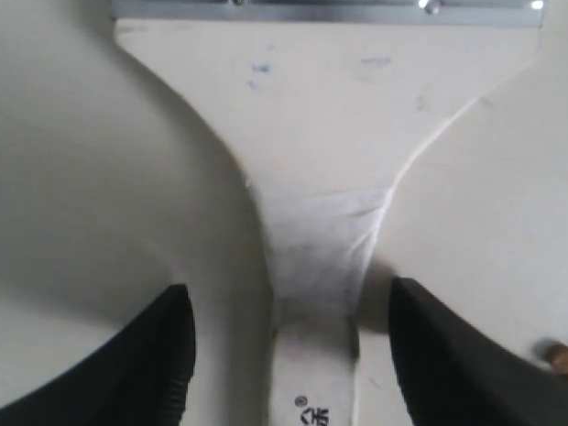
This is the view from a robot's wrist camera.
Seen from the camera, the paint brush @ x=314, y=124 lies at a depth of 0.099 m.
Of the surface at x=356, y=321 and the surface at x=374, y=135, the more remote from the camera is the surface at x=356, y=321.
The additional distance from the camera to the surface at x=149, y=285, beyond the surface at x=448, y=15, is 0.030 m.
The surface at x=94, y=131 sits 0.113 m from the camera.
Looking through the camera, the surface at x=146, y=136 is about 0.113 m away.
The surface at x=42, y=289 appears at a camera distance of 0.125 m.
